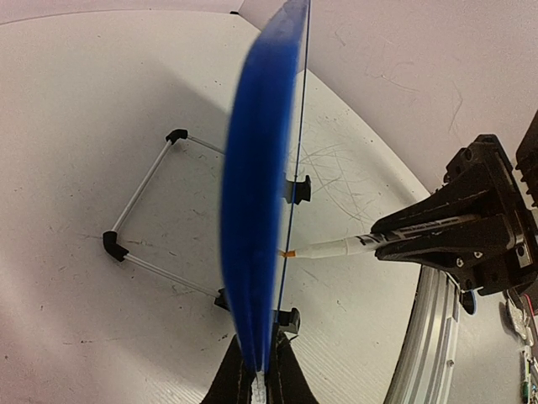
Query: How far does the marker sit from the gripper fingertips? Give it in cm.
Result: 8.6 cm.
